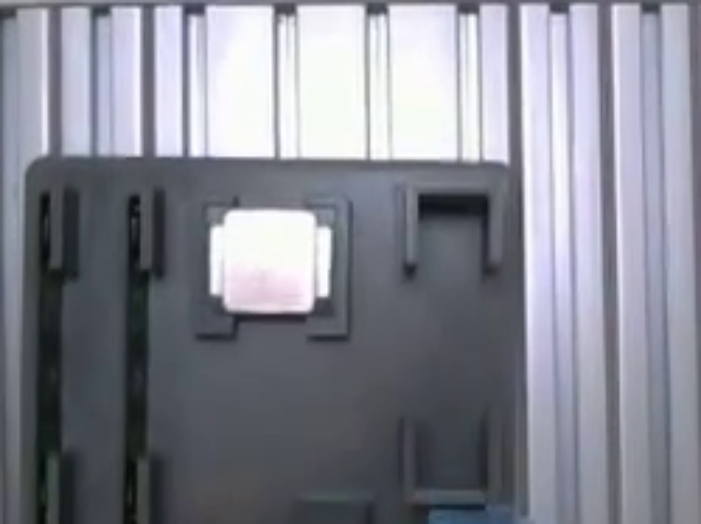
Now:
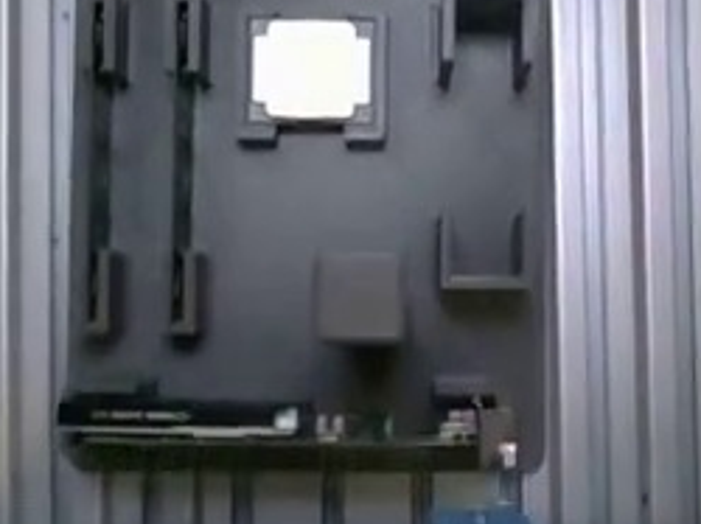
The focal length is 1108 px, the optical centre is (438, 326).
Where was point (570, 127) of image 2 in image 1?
[542, 313]
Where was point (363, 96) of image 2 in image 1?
[324, 289]
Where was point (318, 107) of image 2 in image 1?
[277, 302]
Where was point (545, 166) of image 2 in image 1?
[515, 355]
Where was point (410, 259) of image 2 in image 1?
[374, 456]
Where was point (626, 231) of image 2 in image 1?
[600, 421]
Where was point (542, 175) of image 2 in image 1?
[513, 364]
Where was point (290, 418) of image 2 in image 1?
out of view
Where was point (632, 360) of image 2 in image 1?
out of view
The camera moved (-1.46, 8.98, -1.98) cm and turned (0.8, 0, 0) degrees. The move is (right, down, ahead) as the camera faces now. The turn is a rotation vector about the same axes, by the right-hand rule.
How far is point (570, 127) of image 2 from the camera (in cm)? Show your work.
In image 1: (542, 313)
Lens distortion: small
With the camera's turn undone = (542, 313) rotated by (-0.8, 0, 0) degrees = (542, 328)
Shift in y = 328 - 127 = 201 px
Pixels from centre = 328 - 326 = 2 px
Depth = (focal length × move down - pixels from centre × move ahead) / shift = (1108 × 8.98 - 2 × (-1.98)) / 201 = (9949.84 - (-3.96)) / 201 = 9953.8 / 201 = 49.5 cm
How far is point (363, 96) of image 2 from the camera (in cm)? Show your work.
In image 1: (324, 289)
Lens distortion: small
With the camera's turn undone = (324, 289) rotated by (-0.8, 0, 0) degrees = (324, 304)
Shift in y = 304 - 96 = 208 px
Pixels from centre = 304 - 326 = -22 px
Depth = (focal length × move down - pixels from centre × move ahead) / shift = (1108 × 8.98 - (-22) × (-1.98)) / 208 = (9949.84 - 43.56) / 208 = 9906.28 / 208 = 47.6 cm
